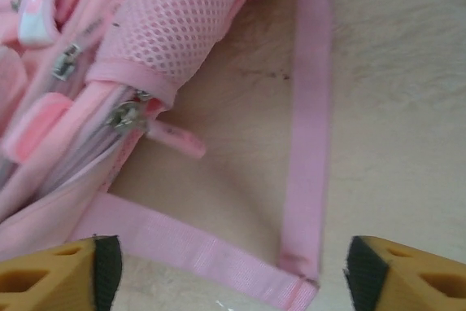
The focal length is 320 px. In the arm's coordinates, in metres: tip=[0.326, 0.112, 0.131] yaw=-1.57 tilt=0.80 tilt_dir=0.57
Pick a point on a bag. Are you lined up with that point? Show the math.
Bag: at (67, 142)
Where the gripper would land if lowered vertically: (328, 220)
Error right in the image ~ -0.089 m
Error up in the image ~ 0.038 m
Image right, in the arm's axes = (cos(yaw), sin(yaw)) = (cos(-1.57), sin(-1.57)) = (0.001, -1.000)
Image up, in the arm's axes = (-sin(yaw), cos(yaw)) = (1.000, 0.001)
Move = error right * image right + error up * image up = -0.089 * (0.001, -1.000) + 0.038 * (1.000, 0.001) = (0.038, 0.089) m
New position = tip + move = (0.326, 0.112) + (0.038, 0.089) = (0.364, 0.201) m
Distance to move = sqrt(0.038**2 + 0.089**2) = 0.097 m
Lined up (within 0.02 m)? 0.097 >= 0.02, so no
